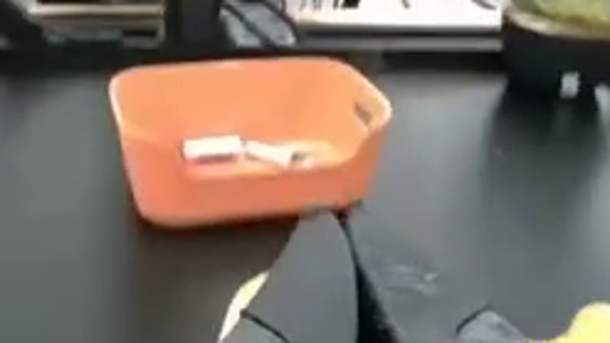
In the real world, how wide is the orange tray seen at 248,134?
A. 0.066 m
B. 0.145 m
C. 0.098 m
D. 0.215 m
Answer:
B
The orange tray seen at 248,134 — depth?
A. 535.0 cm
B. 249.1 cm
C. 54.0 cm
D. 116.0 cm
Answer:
C
